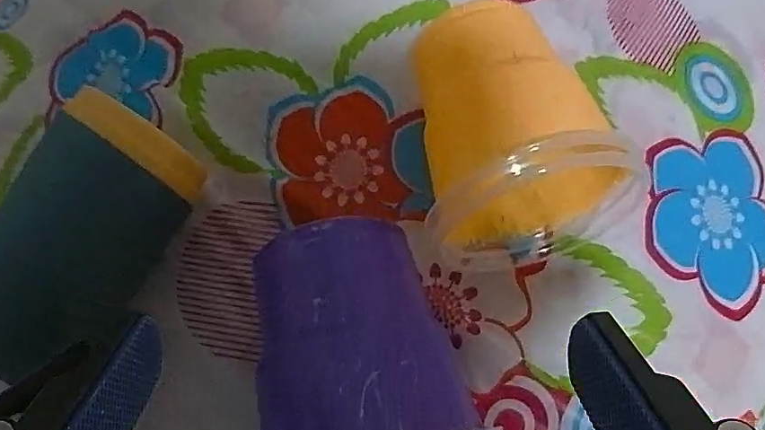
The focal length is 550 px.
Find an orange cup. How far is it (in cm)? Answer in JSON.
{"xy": [525, 154], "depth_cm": 14.9}
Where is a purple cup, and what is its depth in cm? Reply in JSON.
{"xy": [365, 406], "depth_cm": 12.9}
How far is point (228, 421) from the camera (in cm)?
18.9
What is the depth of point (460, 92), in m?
0.174
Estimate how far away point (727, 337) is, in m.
0.187
